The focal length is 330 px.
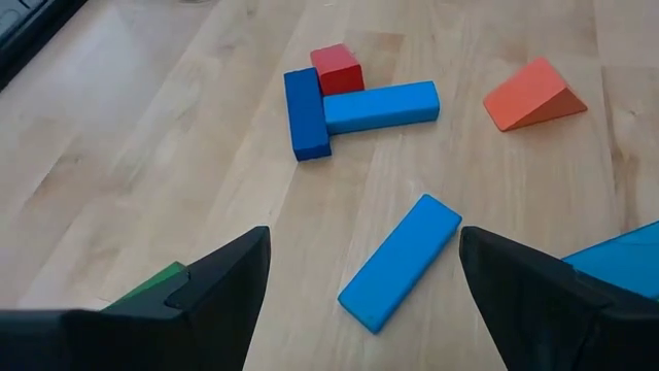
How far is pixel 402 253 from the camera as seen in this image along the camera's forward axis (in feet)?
0.568

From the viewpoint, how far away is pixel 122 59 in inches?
12.04

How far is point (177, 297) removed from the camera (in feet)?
0.206

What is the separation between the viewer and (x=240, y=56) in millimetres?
286

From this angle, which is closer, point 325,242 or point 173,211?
point 325,242

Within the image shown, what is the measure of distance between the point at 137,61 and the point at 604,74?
37.5cm

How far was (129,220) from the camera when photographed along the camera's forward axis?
0.724 ft

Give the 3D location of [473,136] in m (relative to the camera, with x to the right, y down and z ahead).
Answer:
(0.093, -0.034, 0.218)

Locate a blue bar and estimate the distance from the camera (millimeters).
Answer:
(403, 264), 170 millimeters

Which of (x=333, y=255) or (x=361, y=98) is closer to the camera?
(x=333, y=255)

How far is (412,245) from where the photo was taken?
17.4 cm

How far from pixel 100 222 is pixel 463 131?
9.88 inches

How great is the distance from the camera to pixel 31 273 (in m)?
0.211

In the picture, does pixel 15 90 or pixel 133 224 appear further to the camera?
pixel 15 90

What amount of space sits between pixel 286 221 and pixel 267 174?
1.48 inches

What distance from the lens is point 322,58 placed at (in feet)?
0.822

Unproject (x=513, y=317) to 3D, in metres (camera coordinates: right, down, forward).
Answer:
(0.044, 0.031, 0.080)

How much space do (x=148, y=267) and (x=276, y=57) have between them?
188 mm
